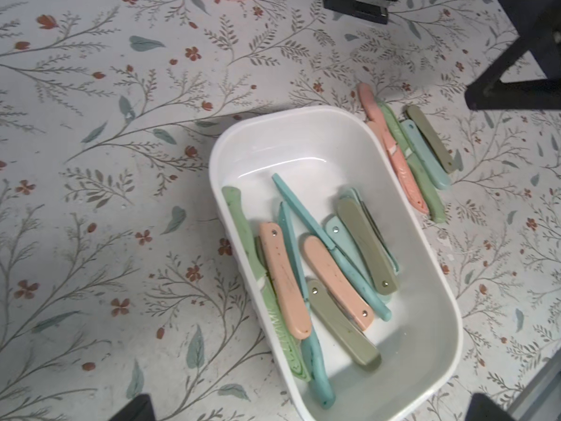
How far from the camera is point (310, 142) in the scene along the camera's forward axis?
33.1 centimetres

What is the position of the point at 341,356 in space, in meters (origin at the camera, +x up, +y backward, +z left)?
(-0.127, -0.282, -0.057)

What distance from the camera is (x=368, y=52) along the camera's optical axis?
43.8cm

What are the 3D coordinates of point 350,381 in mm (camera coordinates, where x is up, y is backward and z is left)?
(-143, -271, -63)

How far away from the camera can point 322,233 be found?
0.310m

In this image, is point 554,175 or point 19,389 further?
point 554,175

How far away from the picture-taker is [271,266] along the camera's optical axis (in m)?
0.275

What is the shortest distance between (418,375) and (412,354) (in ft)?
0.088

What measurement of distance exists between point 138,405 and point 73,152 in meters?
0.258

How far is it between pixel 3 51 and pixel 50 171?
114mm

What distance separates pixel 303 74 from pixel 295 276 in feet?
0.772

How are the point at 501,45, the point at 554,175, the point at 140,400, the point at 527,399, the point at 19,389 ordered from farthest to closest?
the point at 501,45 > the point at 554,175 > the point at 527,399 > the point at 19,389 > the point at 140,400

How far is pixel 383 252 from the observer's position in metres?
0.308

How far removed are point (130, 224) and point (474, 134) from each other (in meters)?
0.453

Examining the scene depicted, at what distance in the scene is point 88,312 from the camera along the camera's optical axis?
0.816 ft

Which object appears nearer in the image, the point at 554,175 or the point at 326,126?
the point at 326,126

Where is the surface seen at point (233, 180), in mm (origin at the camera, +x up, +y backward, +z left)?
(26, -316, 44)

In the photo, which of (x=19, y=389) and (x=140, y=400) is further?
(x=19, y=389)

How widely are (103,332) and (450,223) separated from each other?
14.64 inches

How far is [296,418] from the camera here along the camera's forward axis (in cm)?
25.6

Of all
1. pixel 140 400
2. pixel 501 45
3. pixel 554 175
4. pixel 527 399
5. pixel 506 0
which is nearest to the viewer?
pixel 140 400

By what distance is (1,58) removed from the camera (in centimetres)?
30.1

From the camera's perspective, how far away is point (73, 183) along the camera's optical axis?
27.9cm
